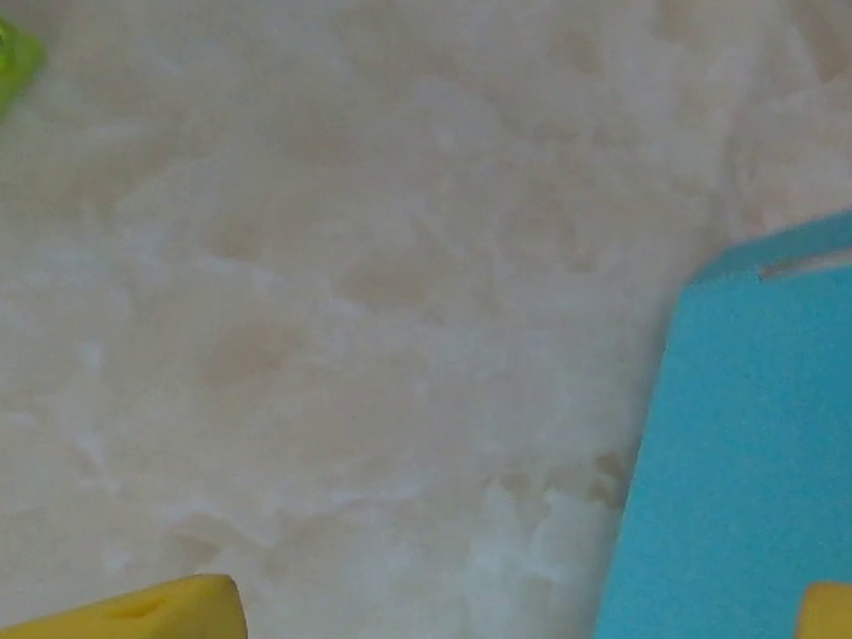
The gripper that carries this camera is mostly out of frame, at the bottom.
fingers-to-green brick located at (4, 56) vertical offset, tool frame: 67 millimeters up.
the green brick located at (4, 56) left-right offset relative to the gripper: 114 millimeters to the left.
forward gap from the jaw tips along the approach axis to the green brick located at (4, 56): 94 millimeters.
